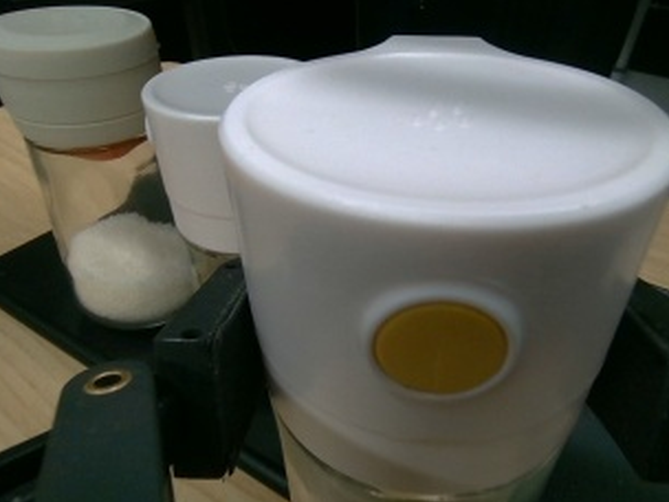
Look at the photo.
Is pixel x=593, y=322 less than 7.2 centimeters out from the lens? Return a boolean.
true
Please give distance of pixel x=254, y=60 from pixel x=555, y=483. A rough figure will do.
It's about 20 centimeters.
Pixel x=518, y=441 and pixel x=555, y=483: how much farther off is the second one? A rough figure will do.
Something like 12 centimeters.
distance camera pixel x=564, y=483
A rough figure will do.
Approximately 18 centimeters.
